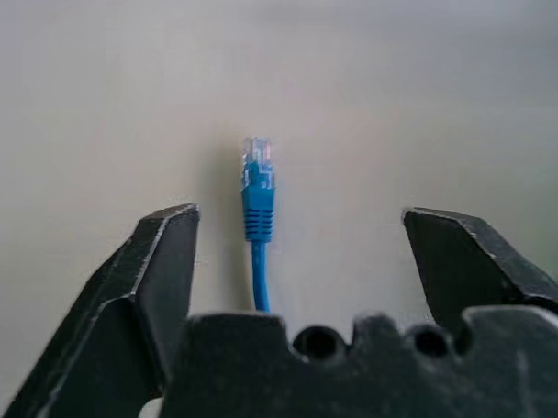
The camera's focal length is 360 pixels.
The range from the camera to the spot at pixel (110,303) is 0.058 m.
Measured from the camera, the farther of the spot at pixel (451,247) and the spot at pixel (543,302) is the spot at pixel (451,247).
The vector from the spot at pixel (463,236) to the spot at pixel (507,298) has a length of 0.016 m.
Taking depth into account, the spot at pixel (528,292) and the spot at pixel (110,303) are 0.068 m apart.
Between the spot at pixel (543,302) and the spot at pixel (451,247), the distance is 0.024 m.
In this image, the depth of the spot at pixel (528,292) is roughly 0.059 m.
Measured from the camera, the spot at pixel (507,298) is 0.062 m away.
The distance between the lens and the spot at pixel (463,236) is 0.075 m.
